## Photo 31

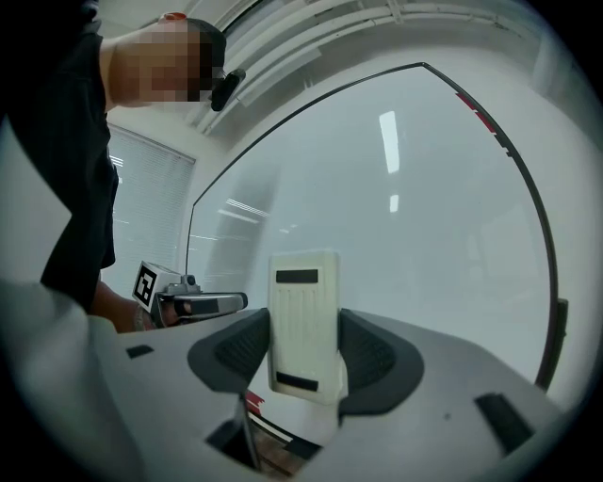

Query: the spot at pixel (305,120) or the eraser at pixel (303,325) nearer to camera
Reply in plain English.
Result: the eraser at pixel (303,325)
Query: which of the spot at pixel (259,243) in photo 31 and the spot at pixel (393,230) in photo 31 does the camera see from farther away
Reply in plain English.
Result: The spot at pixel (259,243) in photo 31.
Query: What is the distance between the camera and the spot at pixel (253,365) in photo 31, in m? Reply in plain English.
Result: About 0.067 m.
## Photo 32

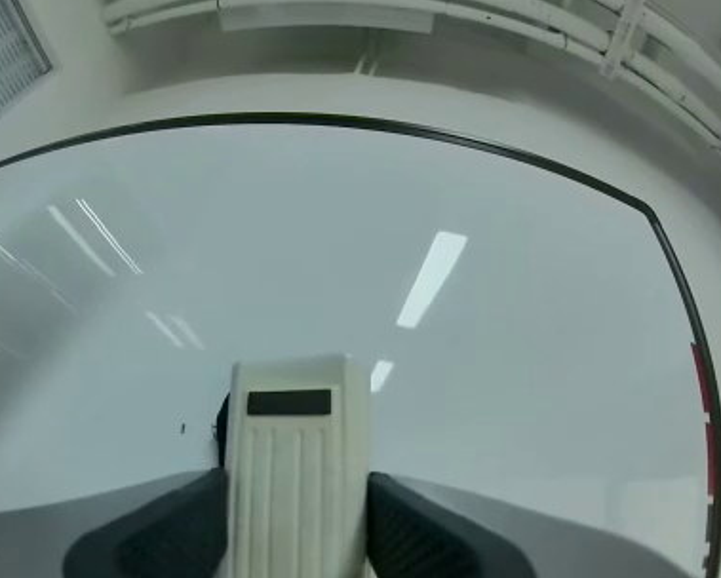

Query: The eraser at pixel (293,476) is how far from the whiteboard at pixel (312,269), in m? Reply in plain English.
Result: Approximately 0.100 m.
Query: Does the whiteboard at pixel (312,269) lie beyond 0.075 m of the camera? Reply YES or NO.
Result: YES
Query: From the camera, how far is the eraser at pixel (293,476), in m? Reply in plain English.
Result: The camera is 0.083 m from the eraser at pixel (293,476).
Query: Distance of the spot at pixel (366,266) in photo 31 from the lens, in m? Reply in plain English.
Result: Approximately 0.195 m.
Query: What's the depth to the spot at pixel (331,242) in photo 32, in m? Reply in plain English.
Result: Roughly 0.160 m.
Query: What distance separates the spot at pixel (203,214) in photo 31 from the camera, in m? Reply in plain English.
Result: Maybe 0.612 m.
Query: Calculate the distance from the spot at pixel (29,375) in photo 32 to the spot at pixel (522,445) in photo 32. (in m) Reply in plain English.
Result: The distance is about 0.267 m.
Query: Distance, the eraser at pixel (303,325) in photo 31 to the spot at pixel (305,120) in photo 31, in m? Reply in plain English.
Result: Around 0.448 m, point to point.
